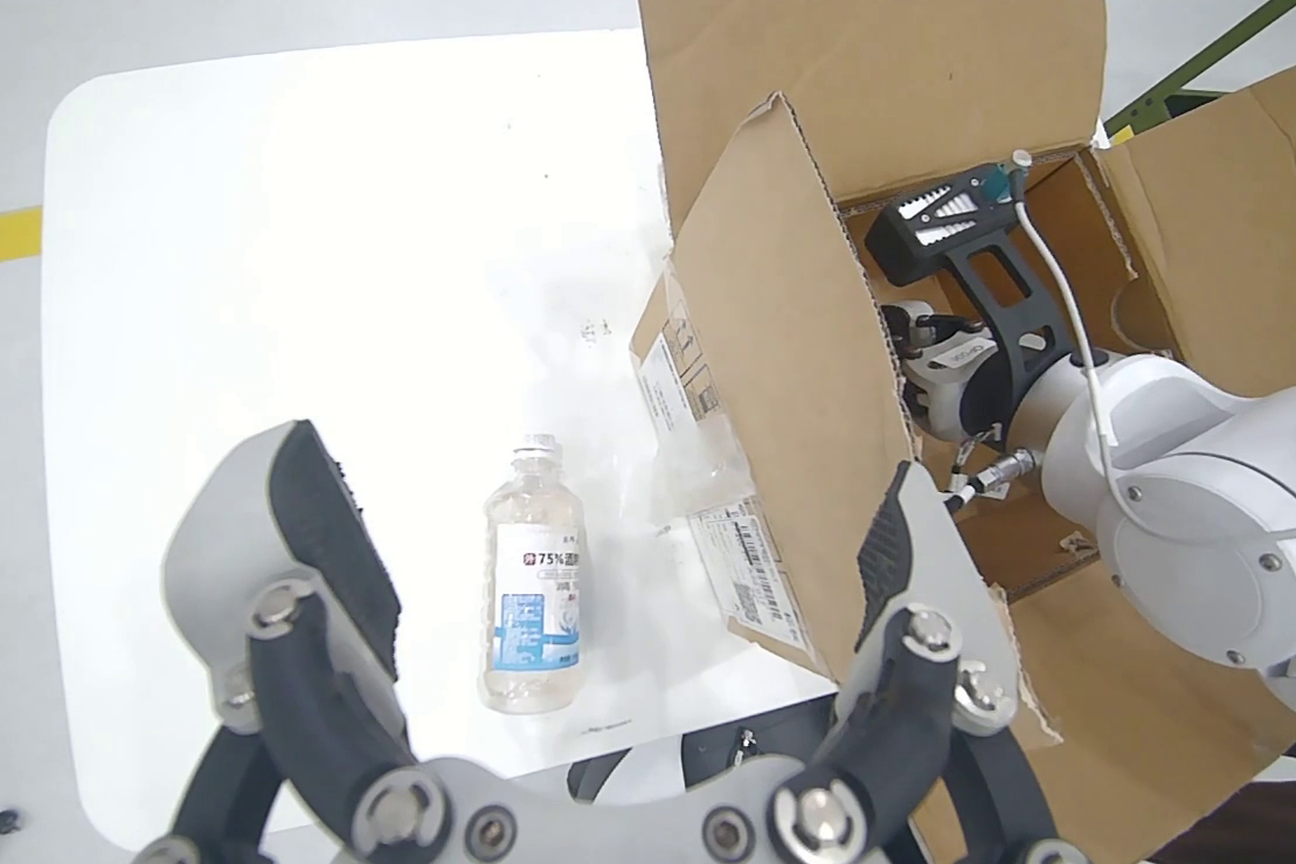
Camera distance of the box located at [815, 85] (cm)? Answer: It's 25.8cm away.
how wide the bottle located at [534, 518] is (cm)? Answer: Approximately 6.1cm.
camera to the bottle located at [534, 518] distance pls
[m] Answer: Roughly 0.371m.
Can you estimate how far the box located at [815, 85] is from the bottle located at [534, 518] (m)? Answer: Looks like 0.288m.
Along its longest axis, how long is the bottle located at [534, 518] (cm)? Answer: I'd put the bottle located at [534, 518] at 18.9cm.
